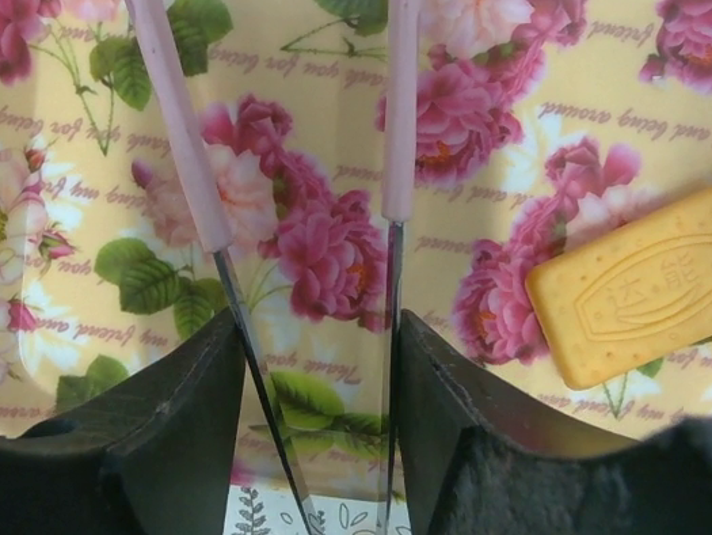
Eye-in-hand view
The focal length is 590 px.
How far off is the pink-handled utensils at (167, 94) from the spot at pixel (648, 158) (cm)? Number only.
12.2
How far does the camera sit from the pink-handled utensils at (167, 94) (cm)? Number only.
14.0
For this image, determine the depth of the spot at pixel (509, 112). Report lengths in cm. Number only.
14.8
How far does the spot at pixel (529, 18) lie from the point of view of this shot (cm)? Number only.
14.4
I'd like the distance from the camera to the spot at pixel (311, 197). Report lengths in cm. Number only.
14.8
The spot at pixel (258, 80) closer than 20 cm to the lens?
Yes.
